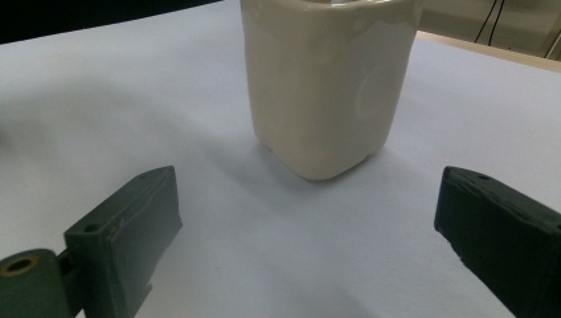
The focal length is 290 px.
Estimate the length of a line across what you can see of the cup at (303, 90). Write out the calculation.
Real size ≈ 9.3 cm
Edges: (249, 90), (400, 90)
Apparent size = 400 - 249 = 151 px
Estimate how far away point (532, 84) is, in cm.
28.7
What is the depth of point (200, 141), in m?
0.231
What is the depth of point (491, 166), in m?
0.198
